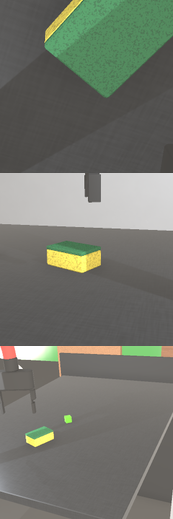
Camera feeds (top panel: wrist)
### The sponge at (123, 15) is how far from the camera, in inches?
6.9 inches.

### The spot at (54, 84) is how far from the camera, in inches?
9.0 inches.

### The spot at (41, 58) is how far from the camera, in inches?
8.6 inches.

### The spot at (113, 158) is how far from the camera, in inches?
10.4 inches.

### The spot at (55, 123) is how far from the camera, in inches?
9.6 inches.

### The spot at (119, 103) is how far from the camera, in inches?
9.5 inches.

